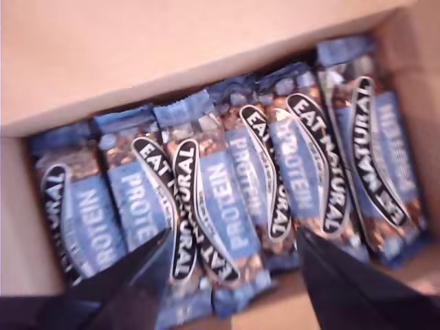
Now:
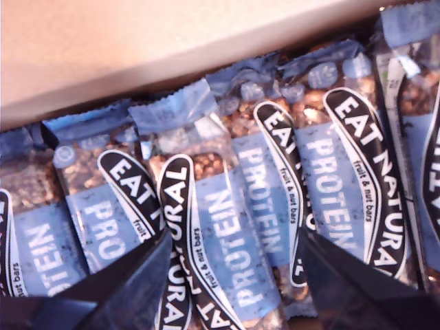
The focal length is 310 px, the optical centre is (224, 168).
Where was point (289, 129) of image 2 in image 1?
[264, 124]
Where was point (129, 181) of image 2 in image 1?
[153, 159]
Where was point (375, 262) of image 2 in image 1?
[328, 215]
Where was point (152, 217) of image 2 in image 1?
[169, 185]
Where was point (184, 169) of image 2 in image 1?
[192, 149]
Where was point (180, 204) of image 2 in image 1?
[189, 174]
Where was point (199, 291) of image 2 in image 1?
[202, 238]
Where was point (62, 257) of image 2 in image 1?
[103, 214]
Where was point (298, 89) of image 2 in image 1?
[269, 96]
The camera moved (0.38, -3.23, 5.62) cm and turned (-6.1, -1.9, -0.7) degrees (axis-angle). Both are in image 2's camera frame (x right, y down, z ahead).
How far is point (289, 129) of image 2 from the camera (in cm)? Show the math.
Same point in image 1: (264, 124)
Lens distortion: small
Corrected for the turn = (264, 124) rotated by (6.1, 1.9, 0.7) degrees = (276, 90)
Parallax in y = 90 - 129 = -39 px
Pixels from centre = 90 - 168 = -78 px
Depth = (focal length · move down - pixels from centre · move ahead) / parallax = (310 · (-3.23) - (-78) · 5.62) / (-39) = (-1001.3 - (-438.36)) / (-39) = -562.94 / (-39) = 14.4 cm
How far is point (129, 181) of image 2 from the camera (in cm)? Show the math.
Same point in image 1: (153, 159)
Lens distortion: small
Corrected for the turn = (153, 159) rotated by (6.1, 1.9, 0.7) degrees = (163, 125)
Parallax in y = 125 - 181 = -56 px
Pixels from centre = 125 - 168 = -43 px
Depth = (focal length · move down - pixels from centre · move ahead) / parallax = (310 · (-3.23) - (-43) · 5.62) / (-56) = (-1001.3 - (-241.66)) / (-56) = -759.64 / (-56) = 13.6 cm
